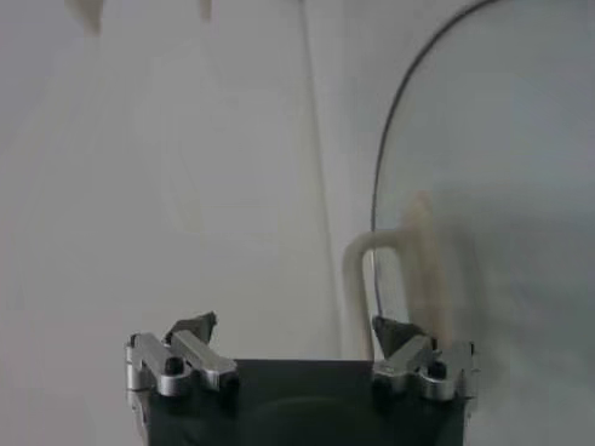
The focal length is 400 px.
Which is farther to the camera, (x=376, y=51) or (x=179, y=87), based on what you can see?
(x=179, y=87)

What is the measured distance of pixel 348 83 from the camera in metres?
0.380

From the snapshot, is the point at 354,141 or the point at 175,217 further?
the point at 175,217

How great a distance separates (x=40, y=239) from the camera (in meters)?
0.485

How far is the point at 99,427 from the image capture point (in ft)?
1.638

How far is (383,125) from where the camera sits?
31.7cm

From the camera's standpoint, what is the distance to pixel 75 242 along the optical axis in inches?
19.33

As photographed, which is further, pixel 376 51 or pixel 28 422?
pixel 28 422

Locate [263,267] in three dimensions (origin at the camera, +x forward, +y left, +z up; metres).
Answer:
(0.525, 0.045, -0.058)

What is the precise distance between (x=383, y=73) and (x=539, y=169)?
163 mm

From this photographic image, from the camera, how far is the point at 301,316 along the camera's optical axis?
53.4 centimetres

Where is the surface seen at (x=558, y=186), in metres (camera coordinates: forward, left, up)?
(0.166, -0.106, 0.015)

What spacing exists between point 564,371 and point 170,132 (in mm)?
467

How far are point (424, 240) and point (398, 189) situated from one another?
0.045 metres

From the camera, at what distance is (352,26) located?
349 millimetres

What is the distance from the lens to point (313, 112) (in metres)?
0.515

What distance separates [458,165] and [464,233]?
0.039m
